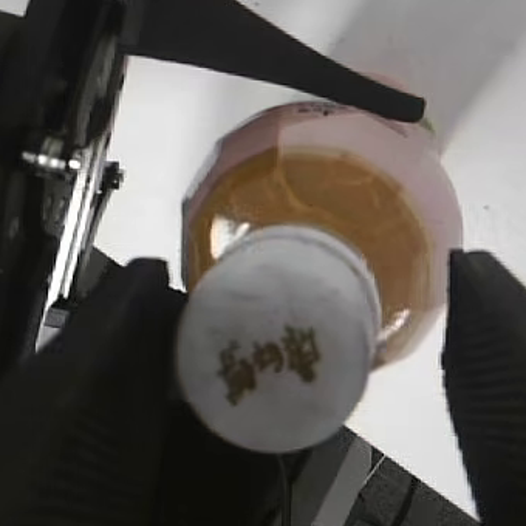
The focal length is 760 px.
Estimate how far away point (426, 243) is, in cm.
15.5
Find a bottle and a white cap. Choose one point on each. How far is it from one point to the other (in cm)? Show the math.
Bottle: pixel (321, 211), depth ≈ 14.5 cm
White cap: pixel (279, 325), depth ≈ 11.0 cm
Difference across the image ≈ 1.5 cm
Depth difference = 14.5 − 11.0 = 3.5 cm
Straight-line distance = √(difference across the image² + depth difference²) = √(1.5² + 3.5²) = 3.8 cm
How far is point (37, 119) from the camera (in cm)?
15.9
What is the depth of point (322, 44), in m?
0.319
